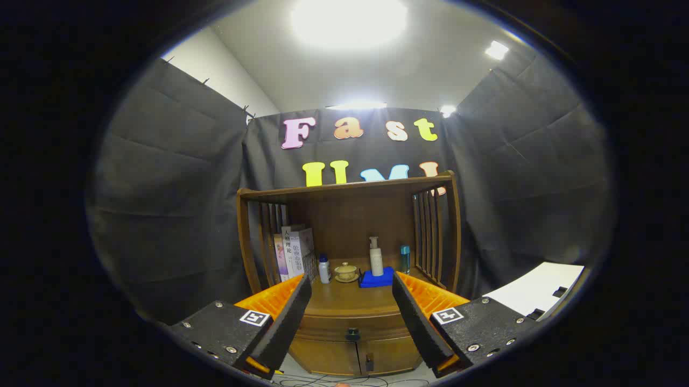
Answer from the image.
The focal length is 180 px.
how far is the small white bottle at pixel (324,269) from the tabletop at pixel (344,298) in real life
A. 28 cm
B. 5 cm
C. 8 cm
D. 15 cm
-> D.
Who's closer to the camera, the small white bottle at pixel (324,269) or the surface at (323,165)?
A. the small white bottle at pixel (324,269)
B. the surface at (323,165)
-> A.
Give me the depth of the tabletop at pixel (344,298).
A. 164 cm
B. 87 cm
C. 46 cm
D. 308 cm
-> C.
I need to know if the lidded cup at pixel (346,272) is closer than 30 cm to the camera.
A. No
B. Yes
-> A.
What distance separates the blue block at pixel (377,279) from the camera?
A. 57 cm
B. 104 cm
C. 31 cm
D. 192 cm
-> A.
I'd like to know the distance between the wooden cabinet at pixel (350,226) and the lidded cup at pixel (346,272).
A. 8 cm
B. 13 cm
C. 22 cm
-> C.
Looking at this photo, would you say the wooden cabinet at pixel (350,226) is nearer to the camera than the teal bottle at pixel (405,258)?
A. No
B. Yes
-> A.
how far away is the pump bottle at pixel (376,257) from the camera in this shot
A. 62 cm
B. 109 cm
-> A.
